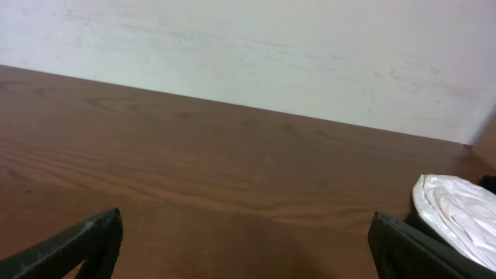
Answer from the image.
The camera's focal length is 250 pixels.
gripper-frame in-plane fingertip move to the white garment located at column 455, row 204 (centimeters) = right 30.0, then down 16.4
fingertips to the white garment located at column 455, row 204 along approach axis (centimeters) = 21.6
